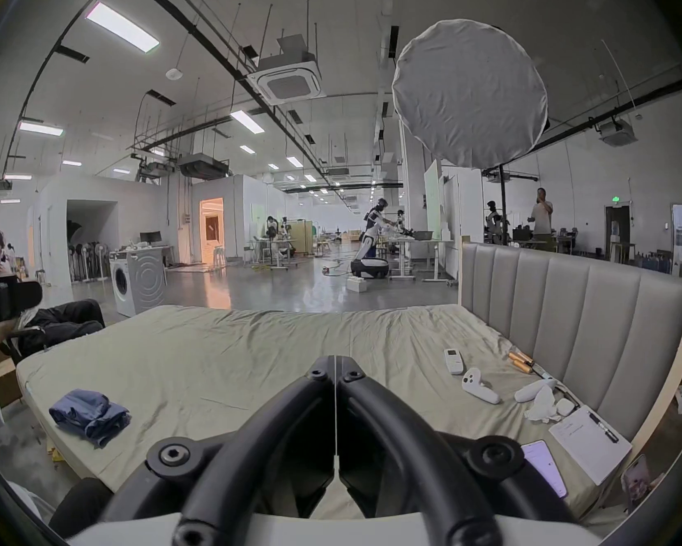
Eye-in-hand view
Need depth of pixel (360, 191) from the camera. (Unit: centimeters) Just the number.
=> 746.5
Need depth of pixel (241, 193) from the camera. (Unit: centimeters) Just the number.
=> 688.0
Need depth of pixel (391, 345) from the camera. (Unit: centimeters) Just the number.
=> 84.2
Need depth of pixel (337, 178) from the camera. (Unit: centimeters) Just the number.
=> 769.1
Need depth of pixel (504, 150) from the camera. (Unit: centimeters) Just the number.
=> 91.3
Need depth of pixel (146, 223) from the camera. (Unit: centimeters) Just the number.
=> 573.5
